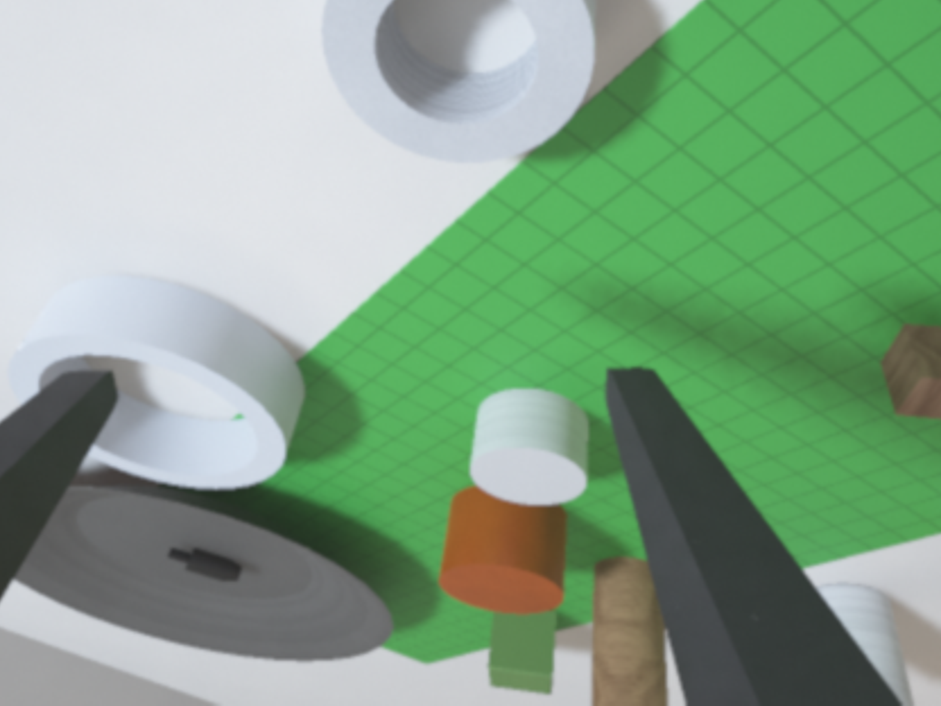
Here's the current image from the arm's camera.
### Determine how far the end effector tips are from the cylinder located at <503, 553>. Use centimeters.
19.6 centimetres

### What's the horizontal offset of the cylinder located at <627, 636> from the tool tip in this view (centimeters)?
8.9 centimetres to the right

### what's the in-plane offset to the cylinder located at <872, 630> from the tool tip's line
Use centimeters.
18.9 centimetres to the right / 19.9 centimetres down

### How much must you move, and which ways, to put your fingers on the cylinder located at <530, 446> (centimeters)?
3.9 centimetres to the right / 8.4 centimetres down / 9.7 centimetres forward

### What's the planar correction from the current tool axis to the spot at <491, 580> (centimeters)?
3.0 centimetres to the right / 16.7 centimetres down

